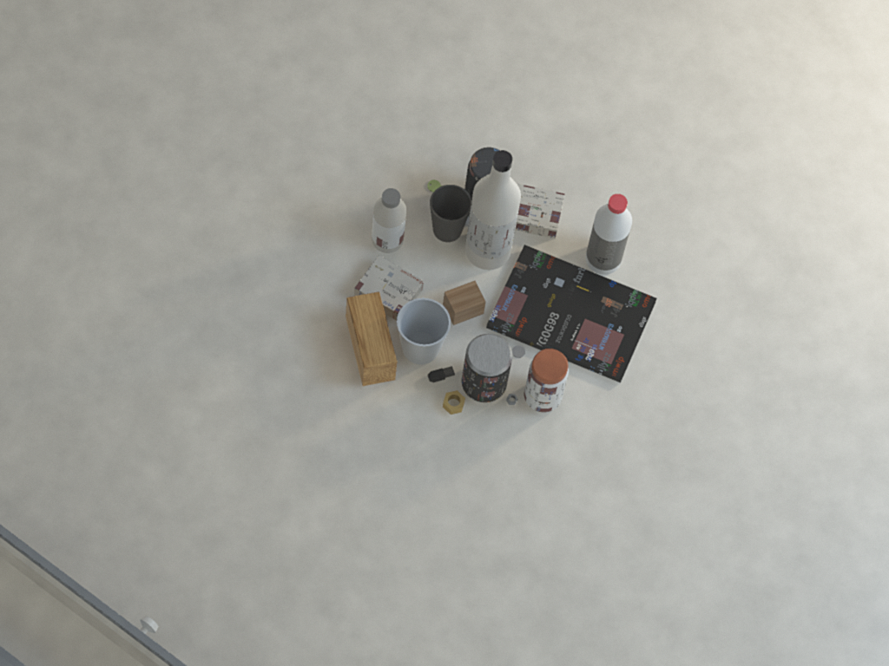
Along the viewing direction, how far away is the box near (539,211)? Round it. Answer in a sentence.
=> The box near (539,211) sits about 4.0 meters away.
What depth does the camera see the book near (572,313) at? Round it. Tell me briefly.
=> Somewhere near 3.9 meters.
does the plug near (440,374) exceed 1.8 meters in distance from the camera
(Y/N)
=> Y
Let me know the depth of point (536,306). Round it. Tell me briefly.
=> Roughly 3.9 meters.
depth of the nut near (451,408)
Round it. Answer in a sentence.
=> Its depth is about 3.8 meters.
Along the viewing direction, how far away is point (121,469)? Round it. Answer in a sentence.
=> Point (121,469) sits about 3.8 meters away.
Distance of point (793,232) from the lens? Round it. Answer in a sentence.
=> It's roughly 4.0 meters from the lens.
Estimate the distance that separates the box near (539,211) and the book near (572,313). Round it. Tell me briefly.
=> About 0.2 meters, straight-line.
